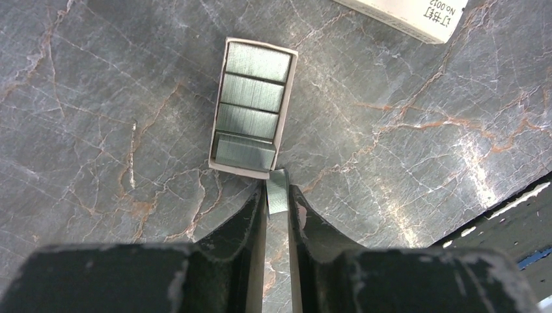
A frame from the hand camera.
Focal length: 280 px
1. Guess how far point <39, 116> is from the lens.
I'd estimate 4.7 inches.
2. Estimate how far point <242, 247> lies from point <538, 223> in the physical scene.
My estimate is 9.1 inches.
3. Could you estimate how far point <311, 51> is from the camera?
That's 5.1 inches.
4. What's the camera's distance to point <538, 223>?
Depth: 7.8 inches.
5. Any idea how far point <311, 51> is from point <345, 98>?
Straight line: 1.1 inches.
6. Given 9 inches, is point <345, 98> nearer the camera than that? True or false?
True.
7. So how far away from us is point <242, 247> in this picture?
Close to 2.8 inches.
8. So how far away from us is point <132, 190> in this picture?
I'd say 5.5 inches.
